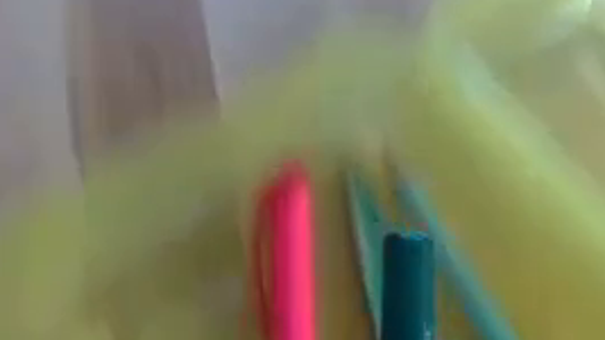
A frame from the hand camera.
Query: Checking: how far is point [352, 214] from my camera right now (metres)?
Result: 0.213 m from the camera.
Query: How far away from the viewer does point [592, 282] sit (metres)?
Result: I'd say 0.217 m.
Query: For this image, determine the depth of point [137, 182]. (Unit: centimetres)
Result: It's 20.6 cm away.
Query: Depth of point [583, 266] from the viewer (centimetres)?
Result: Maybe 22.0 cm.
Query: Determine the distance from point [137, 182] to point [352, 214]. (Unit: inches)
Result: 2.4 in
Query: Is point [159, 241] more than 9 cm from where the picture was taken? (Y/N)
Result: Y
